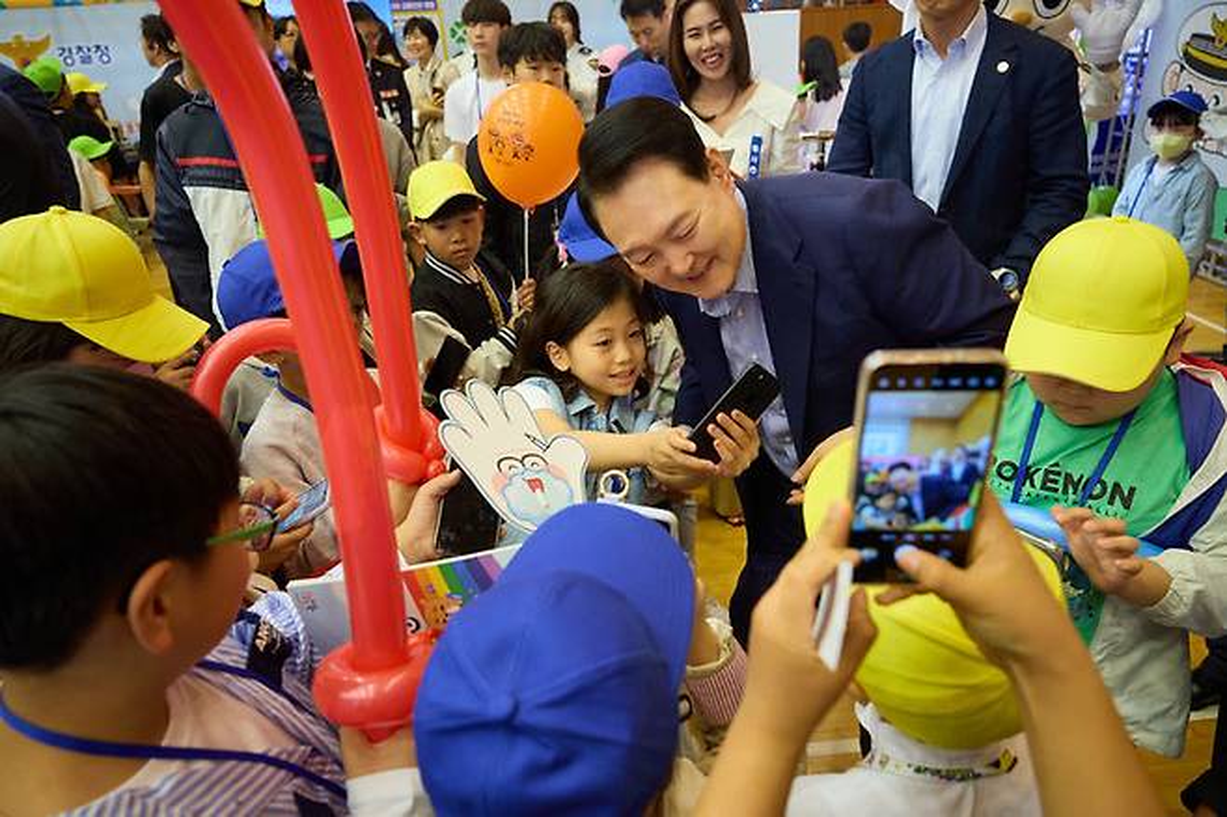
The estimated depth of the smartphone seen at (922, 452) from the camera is 82.6 centimeters.
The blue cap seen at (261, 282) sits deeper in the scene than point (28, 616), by 79.8 centimeters.
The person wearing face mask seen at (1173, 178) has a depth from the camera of 355.9 centimeters.
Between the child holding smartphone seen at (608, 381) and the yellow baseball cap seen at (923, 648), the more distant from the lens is the child holding smartphone.
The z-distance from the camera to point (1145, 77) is 476.4 centimeters.
